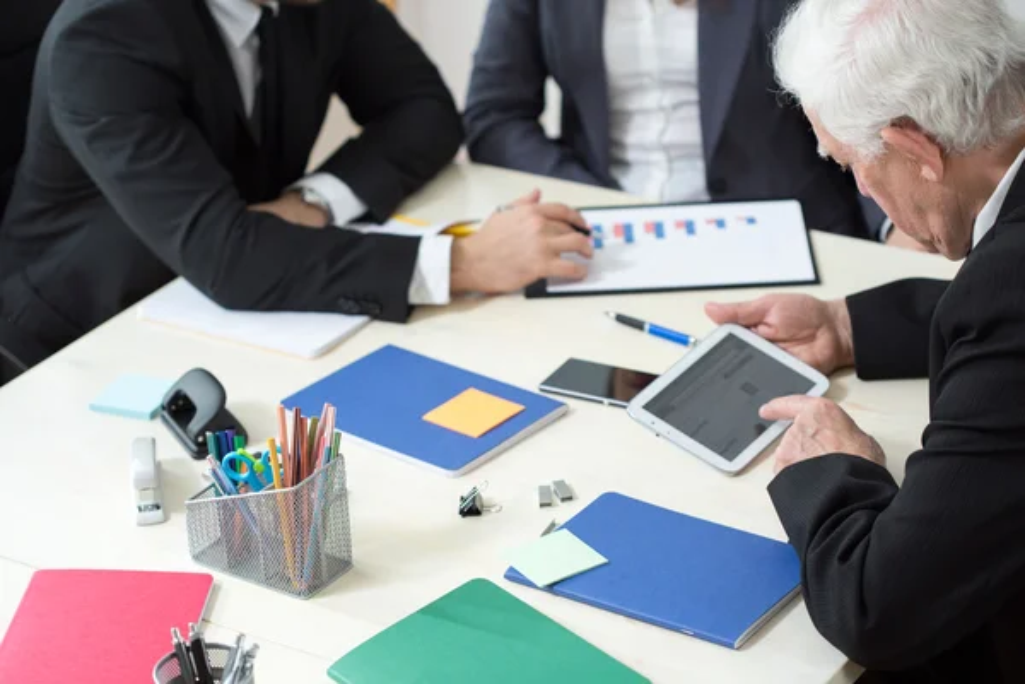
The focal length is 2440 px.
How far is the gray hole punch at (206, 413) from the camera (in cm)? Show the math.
Edges: (172, 385), (207, 455)
Physical span: about 11.2 cm
Span in the image = sqrt((207 - 172)^2 + (455 - 385)^2) = 78 px
Distance from the camera = focal length * physical span / span in the image = 2440 * 11.2 / 78 = 350.4 cm
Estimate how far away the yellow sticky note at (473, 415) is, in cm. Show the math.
Edges: (422, 418), (524, 407)
Physical span: about 14.6 cm
Span in the image = sqrt((524 - 422)^2 + (418 - 407)^2) = 103 px
Distance from the camera = focal length * physical span / span in the image = 2440 * 14.6 / 103 = 345.9 cm
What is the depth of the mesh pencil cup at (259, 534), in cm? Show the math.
Edges: (186, 526), (350, 526)
Physical span: about 21.2 cm
Span in the image = 350 - 186 = 164 px
Distance from the camera = focal length * physical span / span in the image = 2440 * 21.2 / 164 = 315.4 cm
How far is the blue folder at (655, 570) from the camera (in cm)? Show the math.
Edges: (562, 525), (793, 596)
Physical span: about 31.1 cm
Span in the image = sqrt((793 - 562)^2 + (596 - 525)^2) = 242 px
Distance from the camera = focal length * physical span / span in the image = 2440 * 31.1 / 242 = 313.6 cm
